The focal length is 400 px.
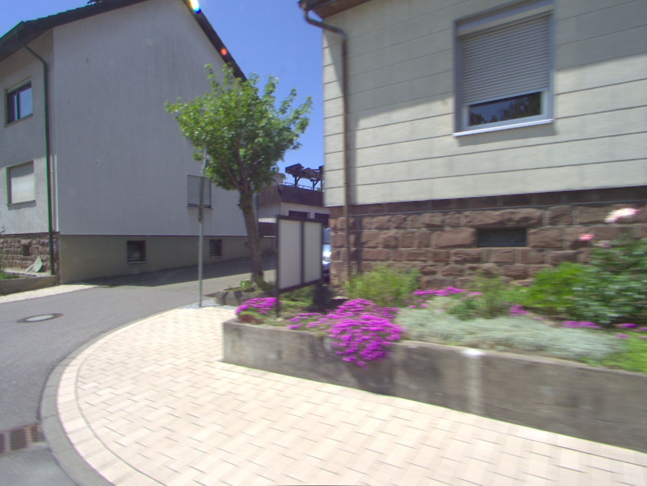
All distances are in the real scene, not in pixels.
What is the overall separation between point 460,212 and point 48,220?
12.8m

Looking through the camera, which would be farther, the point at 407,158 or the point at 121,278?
the point at 121,278

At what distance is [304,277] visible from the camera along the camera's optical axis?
5353 millimetres

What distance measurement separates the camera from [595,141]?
4.74 metres

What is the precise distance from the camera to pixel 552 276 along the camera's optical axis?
4.18 m

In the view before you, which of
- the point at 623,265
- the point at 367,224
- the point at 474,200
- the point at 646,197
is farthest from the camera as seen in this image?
the point at 367,224

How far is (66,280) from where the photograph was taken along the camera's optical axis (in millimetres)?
12394

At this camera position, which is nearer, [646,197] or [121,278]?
[646,197]

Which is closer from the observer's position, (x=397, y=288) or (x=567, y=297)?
(x=567, y=297)

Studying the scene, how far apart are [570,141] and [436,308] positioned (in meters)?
2.59

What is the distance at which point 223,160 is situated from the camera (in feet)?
26.9

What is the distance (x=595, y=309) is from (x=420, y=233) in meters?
2.75

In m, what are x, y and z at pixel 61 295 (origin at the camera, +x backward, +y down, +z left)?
(-10.54, 1.37, 7.05)

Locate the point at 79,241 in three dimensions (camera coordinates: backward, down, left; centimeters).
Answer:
(-1273, -4, 790)

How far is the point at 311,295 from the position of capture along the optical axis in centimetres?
557

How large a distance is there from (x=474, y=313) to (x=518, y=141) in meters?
2.38

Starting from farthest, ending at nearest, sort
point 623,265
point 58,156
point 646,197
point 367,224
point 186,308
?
point 58,156 → point 186,308 → point 367,224 → point 646,197 → point 623,265

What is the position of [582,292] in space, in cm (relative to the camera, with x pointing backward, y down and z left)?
(-370, 44, -239)

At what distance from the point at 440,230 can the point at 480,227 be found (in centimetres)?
54

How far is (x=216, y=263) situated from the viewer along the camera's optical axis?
673 inches

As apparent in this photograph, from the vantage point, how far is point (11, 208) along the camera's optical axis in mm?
14211

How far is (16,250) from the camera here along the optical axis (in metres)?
14.2

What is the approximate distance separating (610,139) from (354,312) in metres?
3.50
